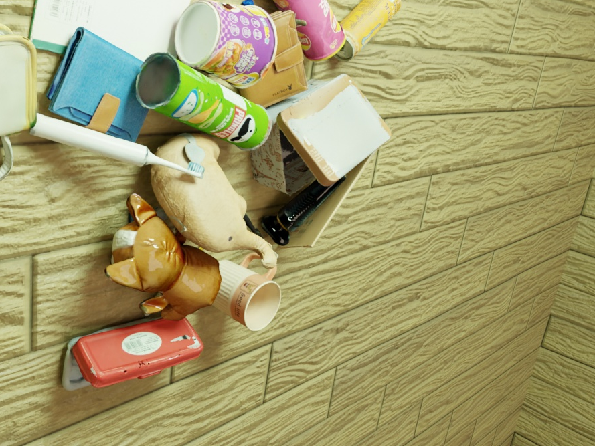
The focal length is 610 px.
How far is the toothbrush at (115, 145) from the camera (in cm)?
74.8
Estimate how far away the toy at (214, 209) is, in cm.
84.2
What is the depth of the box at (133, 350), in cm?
90.2
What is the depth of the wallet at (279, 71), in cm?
91.4
